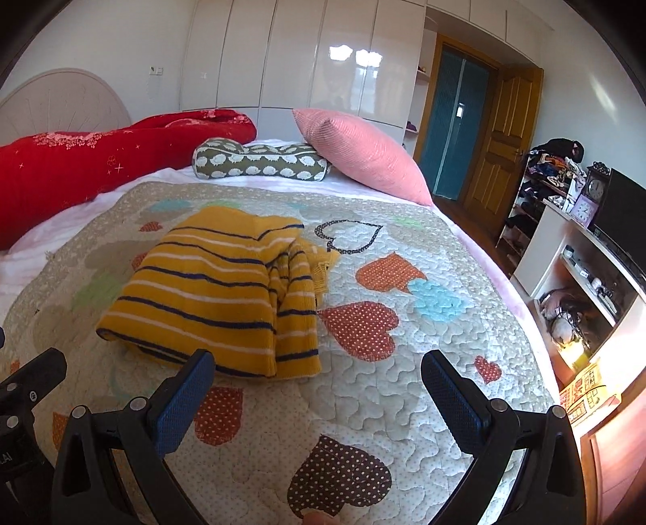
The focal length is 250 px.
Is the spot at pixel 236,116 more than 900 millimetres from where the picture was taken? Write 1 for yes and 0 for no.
1
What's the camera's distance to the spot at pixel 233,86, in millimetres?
Close to 1634 millimetres.
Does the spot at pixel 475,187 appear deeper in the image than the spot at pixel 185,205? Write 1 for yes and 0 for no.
1
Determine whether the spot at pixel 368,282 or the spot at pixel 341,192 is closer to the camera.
The nearer one is the spot at pixel 368,282.
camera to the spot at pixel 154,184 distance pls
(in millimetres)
Estimated at 531 millimetres.
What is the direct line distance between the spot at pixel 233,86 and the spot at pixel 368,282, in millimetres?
approx 2312 millimetres
